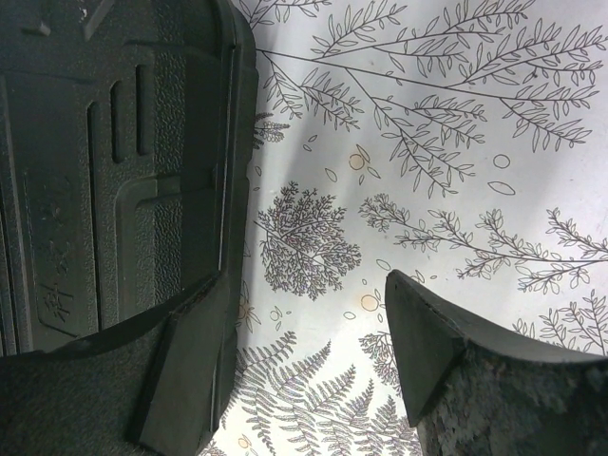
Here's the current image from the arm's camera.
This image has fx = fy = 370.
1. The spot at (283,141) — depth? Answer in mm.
Somewhere near 188mm.
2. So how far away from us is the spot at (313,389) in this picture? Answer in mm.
Close to 220mm.
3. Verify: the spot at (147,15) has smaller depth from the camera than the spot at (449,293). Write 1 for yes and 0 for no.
1
